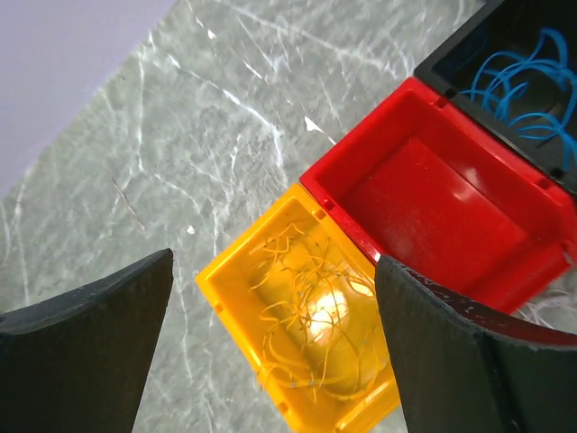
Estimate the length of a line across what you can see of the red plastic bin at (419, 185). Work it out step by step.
Real span ~ 18.2 cm
Opposite edges: (349, 134), (545, 285)
Span in the image = sqrt((545 - 349)**2 + (285 - 134)**2) = 247 px
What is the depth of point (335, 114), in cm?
37.1
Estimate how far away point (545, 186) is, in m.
0.228
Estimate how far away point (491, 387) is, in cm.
6.4
